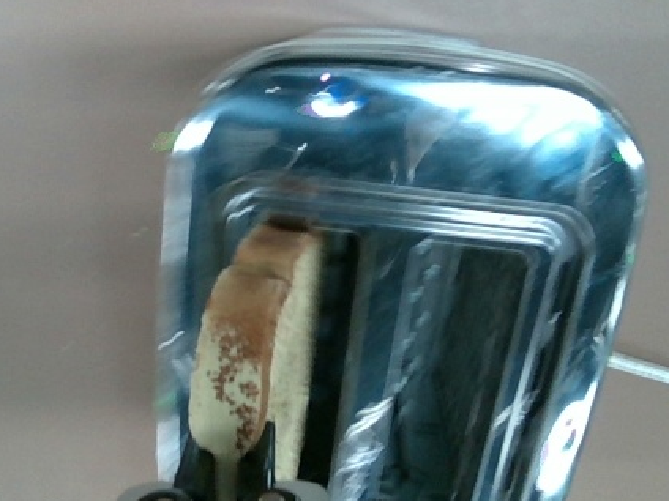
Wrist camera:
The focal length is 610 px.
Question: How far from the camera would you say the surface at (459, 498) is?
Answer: 26.5 cm

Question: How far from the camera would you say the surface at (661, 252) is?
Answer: 38.5 cm

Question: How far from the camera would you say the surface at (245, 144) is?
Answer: 18.8 cm

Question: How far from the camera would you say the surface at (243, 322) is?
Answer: 14.0 cm

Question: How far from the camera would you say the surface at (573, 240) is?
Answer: 19.6 cm

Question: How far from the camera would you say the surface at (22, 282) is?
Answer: 41.3 cm

